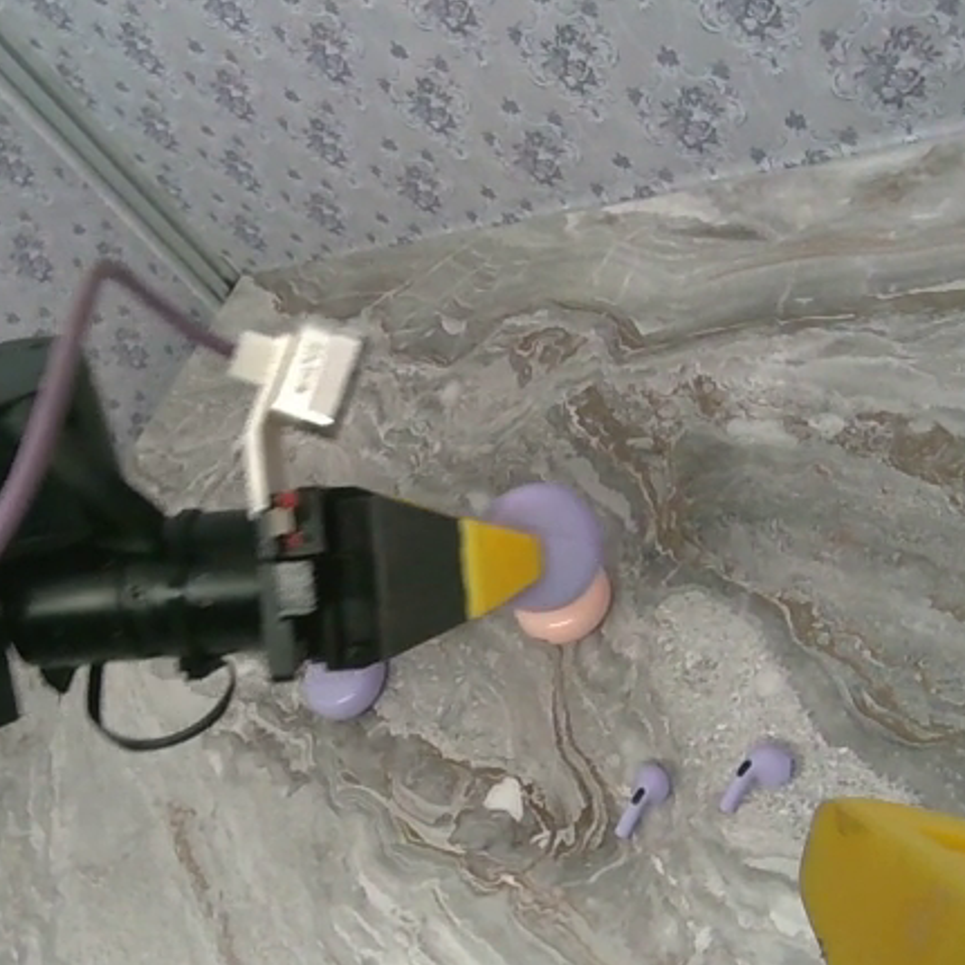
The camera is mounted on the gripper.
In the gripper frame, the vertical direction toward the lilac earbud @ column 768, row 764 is down.
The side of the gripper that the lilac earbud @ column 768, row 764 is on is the right.
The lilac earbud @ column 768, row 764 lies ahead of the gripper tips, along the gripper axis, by 19.2 centimeters.
